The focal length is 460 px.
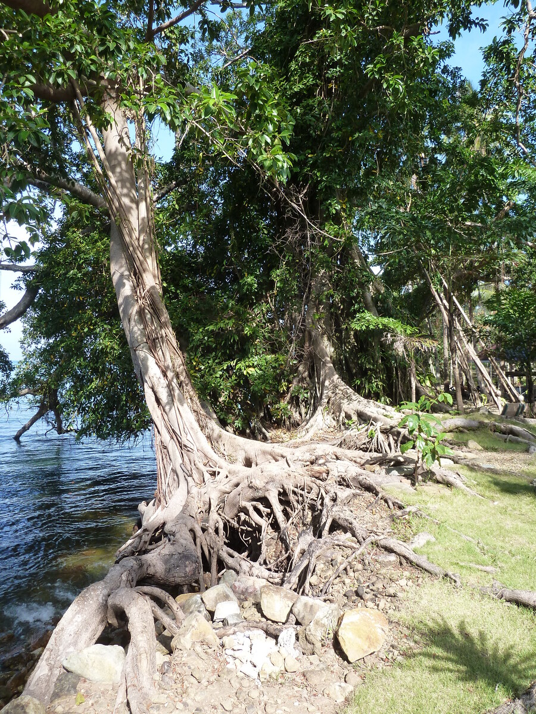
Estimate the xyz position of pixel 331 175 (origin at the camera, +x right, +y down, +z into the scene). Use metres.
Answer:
(1.20, -3.42, 8.67)

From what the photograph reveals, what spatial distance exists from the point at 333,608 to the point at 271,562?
5.06ft

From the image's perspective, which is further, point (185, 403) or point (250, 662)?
point (185, 403)

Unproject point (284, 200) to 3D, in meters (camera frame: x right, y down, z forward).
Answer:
(0.35, -3.31, 9.73)

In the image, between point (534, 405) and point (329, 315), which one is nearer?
point (329, 315)

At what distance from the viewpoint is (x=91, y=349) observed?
33.2 ft

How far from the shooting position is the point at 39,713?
10.2 feet

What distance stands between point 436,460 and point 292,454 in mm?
2090

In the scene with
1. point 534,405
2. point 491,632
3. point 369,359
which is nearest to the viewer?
point 491,632

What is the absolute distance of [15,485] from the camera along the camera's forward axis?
12.1 metres

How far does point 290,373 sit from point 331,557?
17.8 ft

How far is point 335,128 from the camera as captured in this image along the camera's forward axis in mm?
8656

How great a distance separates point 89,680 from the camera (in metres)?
3.44

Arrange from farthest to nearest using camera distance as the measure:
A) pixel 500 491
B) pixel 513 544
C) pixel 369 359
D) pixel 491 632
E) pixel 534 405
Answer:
1. pixel 534 405
2. pixel 369 359
3. pixel 500 491
4. pixel 513 544
5. pixel 491 632

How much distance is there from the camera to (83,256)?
9.52 m

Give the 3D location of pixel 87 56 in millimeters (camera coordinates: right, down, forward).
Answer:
(-2073, -3453, 5273)

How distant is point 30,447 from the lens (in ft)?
63.8

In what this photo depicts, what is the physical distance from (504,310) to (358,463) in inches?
292

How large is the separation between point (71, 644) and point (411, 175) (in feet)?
35.6

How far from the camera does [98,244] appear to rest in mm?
9594

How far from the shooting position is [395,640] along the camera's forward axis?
3.48m

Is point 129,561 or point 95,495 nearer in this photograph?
point 129,561

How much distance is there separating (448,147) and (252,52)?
493 centimetres
